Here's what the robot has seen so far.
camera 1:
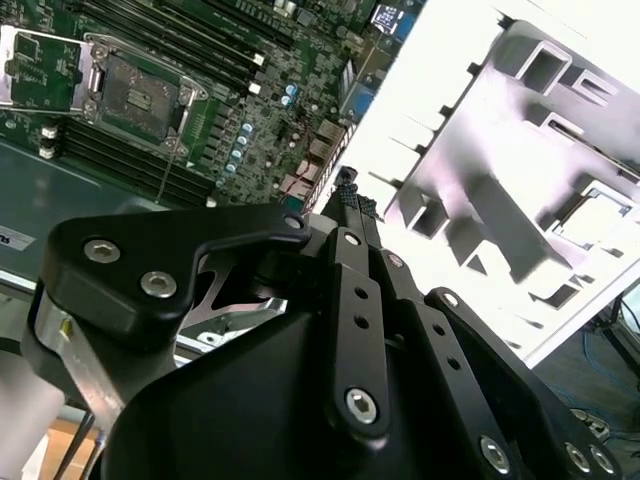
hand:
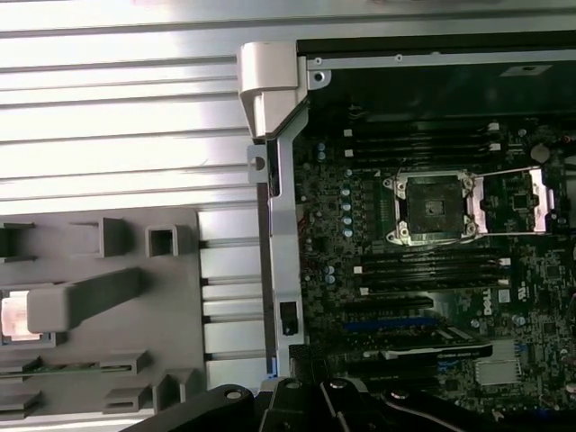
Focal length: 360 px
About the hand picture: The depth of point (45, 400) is 14.4 in.
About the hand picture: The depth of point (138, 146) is 15.1 in.
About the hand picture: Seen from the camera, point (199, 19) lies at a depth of 15.3 in.
